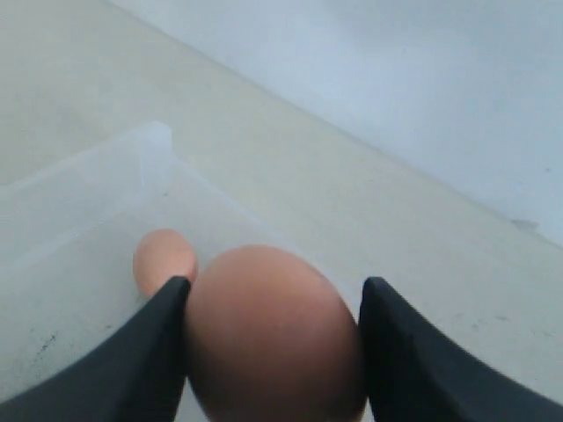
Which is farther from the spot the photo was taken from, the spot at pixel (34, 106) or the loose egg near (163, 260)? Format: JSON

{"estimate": "spot at pixel (34, 106)"}

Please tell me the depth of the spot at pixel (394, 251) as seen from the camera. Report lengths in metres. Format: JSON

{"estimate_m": 0.389}

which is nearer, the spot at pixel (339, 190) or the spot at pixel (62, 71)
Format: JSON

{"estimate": "spot at pixel (339, 190)"}

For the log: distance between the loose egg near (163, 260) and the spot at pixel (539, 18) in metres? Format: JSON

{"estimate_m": 0.336}

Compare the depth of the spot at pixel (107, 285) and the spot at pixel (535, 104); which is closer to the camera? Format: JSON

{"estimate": "spot at pixel (107, 285)"}

